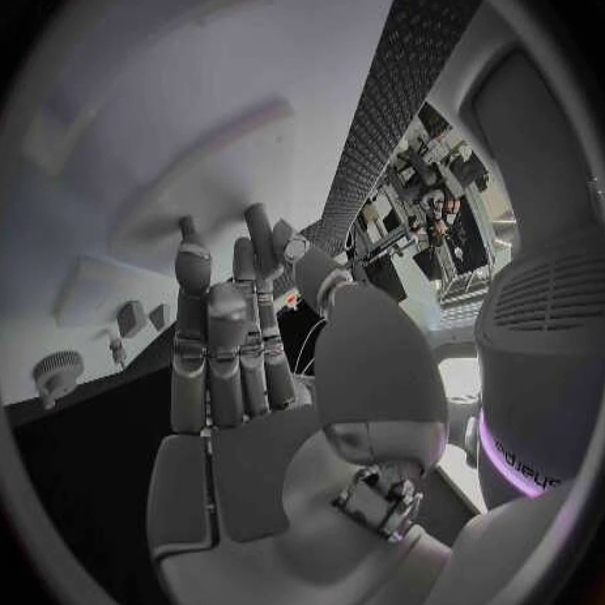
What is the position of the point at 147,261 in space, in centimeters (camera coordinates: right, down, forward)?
(-10.3, -2.2, 8.8)

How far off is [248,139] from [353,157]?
0.378 feet

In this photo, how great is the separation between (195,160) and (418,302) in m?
3.857

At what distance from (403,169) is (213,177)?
2.764 meters

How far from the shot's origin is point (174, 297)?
152 mm

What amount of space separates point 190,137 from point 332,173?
0.133 meters

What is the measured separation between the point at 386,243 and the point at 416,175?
5.043 ft

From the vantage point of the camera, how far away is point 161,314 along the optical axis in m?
0.131

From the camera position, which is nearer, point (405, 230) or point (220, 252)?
point (220, 252)

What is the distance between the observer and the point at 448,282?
8.404 feet

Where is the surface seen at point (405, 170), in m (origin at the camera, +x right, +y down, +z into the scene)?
(1.468, -1.504, 1.975)

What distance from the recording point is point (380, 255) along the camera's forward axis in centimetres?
123.3

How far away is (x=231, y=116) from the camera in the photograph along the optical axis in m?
0.057

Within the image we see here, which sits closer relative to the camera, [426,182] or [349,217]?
[349,217]

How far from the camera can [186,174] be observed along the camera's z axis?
2.56 inches

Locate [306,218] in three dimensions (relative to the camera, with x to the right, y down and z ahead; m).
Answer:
(0.005, -0.084, 0.211)

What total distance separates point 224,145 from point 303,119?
47mm

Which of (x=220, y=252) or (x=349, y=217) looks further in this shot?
(x=349, y=217)

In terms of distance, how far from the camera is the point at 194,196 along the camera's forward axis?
0.258 ft

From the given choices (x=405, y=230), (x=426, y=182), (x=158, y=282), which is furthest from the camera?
(x=426, y=182)

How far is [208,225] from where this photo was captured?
0.106m

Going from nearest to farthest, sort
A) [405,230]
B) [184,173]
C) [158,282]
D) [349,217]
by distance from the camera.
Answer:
[184,173], [158,282], [349,217], [405,230]

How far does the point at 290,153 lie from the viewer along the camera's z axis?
0.100 m
